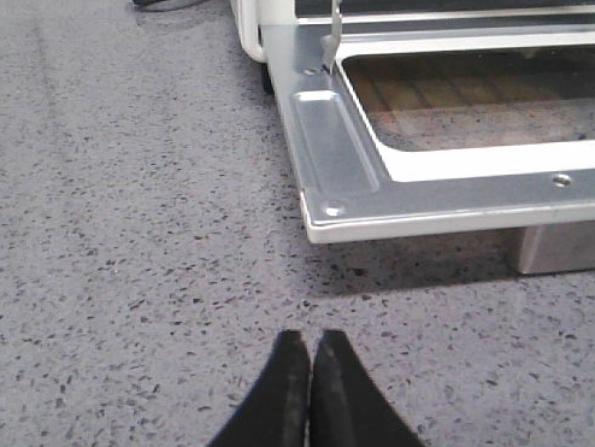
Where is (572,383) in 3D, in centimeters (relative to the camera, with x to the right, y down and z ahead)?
(7.8, 4.6, 17.0)

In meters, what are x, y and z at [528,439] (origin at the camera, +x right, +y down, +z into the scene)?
(0.060, 0.056, 0.157)

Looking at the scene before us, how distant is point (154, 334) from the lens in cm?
18.9

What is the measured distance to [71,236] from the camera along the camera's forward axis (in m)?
0.23

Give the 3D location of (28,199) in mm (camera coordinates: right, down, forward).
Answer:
(-112, -10, 253)

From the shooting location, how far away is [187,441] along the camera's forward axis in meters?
0.16

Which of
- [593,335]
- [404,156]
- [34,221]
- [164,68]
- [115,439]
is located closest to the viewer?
[115,439]

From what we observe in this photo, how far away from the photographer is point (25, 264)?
0.22m

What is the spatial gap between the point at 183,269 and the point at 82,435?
0.07 m

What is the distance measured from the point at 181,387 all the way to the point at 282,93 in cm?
12.5

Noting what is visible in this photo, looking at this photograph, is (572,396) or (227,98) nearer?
(572,396)

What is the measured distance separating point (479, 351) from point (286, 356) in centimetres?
10.0

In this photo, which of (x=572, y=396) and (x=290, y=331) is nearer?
(x=290, y=331)

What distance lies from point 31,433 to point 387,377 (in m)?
0.10

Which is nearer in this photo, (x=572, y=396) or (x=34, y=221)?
(x=572, y=396)

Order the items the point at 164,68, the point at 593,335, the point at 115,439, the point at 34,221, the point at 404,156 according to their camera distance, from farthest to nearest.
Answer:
the point at 164,68 > the point at 34,221 > the point at 404,156 > the point at 593,335 > the point at 115,439

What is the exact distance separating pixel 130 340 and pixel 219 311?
0.03 m

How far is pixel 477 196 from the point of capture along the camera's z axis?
18.4cm

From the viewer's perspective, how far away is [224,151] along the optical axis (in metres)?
0.28

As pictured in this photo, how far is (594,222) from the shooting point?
0.19 metres

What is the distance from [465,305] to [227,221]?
97 millimetres

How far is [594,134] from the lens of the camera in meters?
0.29

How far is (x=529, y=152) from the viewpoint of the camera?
20.7 cm
